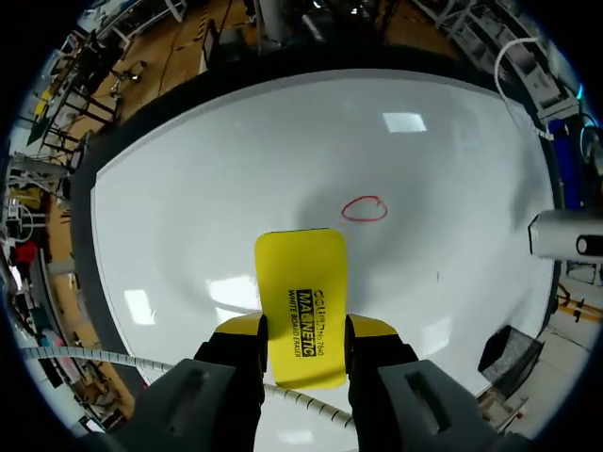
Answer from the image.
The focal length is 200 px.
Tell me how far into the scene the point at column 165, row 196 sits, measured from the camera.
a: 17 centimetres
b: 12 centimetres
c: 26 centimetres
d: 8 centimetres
a
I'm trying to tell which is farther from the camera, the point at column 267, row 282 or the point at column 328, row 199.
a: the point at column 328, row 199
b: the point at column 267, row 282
a
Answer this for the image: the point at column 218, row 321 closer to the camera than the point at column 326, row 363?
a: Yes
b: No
b
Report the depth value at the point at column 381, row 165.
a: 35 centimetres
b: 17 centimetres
b
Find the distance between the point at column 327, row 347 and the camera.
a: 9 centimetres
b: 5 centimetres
a
